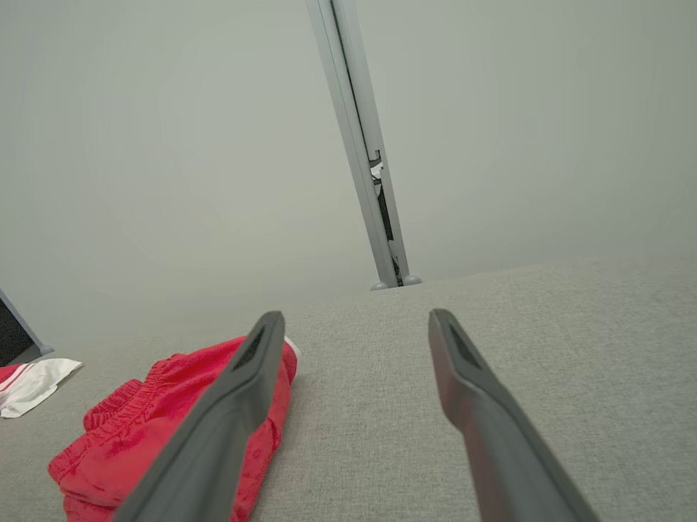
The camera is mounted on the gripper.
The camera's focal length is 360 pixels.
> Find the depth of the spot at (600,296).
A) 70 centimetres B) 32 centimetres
B)
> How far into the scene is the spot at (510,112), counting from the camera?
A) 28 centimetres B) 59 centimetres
B)
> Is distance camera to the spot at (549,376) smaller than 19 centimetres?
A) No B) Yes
A)
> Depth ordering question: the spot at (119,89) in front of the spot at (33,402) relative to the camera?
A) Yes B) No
B)
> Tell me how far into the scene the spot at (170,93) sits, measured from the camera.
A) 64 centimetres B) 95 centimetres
A)
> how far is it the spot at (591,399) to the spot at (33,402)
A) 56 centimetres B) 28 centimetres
A)
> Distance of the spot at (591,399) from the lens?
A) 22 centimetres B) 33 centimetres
A)
